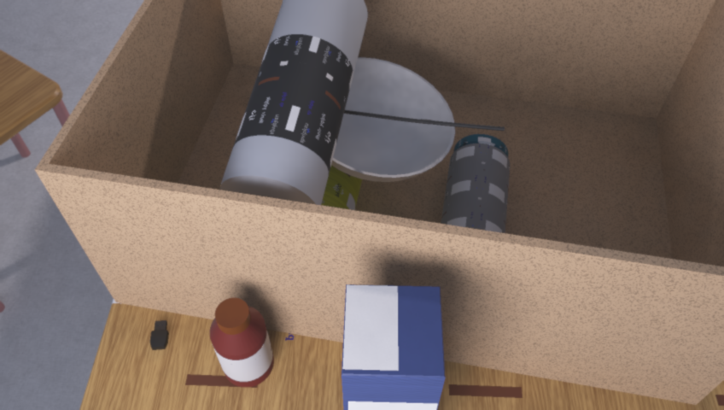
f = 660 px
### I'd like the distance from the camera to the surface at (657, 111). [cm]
85.9 centimeters

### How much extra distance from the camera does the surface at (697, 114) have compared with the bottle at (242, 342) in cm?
13.9 centimeters

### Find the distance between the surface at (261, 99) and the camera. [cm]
57.5 centimeters

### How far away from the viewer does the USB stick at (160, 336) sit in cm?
67.1 centimeters

